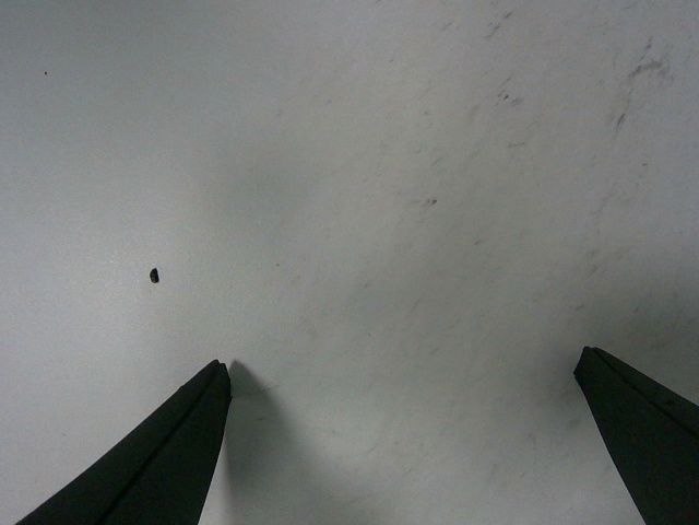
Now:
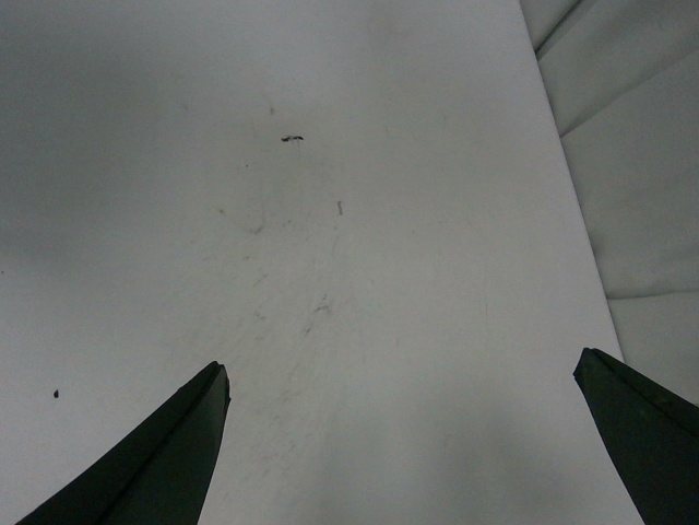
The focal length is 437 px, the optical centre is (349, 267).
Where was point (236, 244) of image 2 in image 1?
out of view
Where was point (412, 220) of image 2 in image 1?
out of view
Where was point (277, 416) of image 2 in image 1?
[590, 306]
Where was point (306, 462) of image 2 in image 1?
hidden
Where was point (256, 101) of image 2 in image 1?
out of view
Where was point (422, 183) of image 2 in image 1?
out of view
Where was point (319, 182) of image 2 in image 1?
out of view
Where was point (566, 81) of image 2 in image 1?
out of view
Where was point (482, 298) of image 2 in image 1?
out of view
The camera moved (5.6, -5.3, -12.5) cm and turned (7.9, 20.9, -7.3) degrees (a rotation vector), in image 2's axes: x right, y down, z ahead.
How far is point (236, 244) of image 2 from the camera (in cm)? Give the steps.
Match in image 1: out of view, so can't triangulate
Depth by eye ~ 25.9 cm
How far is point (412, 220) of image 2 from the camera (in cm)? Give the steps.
Match in image 1: out of view, so can't triangulate
Depth by eye ~ 31.0 cm
